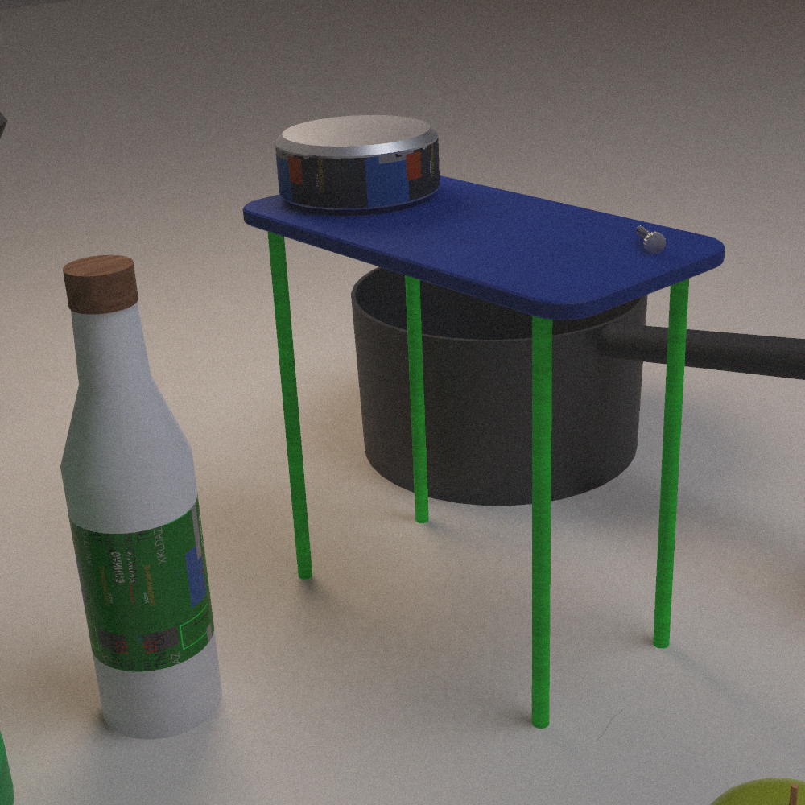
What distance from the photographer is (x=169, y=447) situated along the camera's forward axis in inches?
21.99

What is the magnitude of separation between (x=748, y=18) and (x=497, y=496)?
2357 mm

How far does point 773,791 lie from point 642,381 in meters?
0.541

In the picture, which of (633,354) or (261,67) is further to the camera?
(261,67)

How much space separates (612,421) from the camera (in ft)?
2.645

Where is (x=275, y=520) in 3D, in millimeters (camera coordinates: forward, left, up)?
(796, 81, -76)

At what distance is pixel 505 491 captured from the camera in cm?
79.6

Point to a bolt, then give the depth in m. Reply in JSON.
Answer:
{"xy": [651, 240], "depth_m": 0.544}

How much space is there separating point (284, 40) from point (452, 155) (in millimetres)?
1265

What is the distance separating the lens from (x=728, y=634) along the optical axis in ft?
2.172

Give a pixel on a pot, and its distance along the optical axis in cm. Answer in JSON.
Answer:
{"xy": [498, 388], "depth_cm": 76.5}

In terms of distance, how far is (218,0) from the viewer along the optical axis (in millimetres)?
3676

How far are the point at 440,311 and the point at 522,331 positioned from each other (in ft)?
0.216

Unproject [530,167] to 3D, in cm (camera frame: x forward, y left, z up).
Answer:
(163.2, -16.8, 31.0)

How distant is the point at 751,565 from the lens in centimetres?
72.4

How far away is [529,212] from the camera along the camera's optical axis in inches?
24.32

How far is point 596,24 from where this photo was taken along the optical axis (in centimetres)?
285.5

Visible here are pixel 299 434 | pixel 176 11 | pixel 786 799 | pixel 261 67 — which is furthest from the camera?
pixel 176 11

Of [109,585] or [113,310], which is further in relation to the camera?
[109,585]
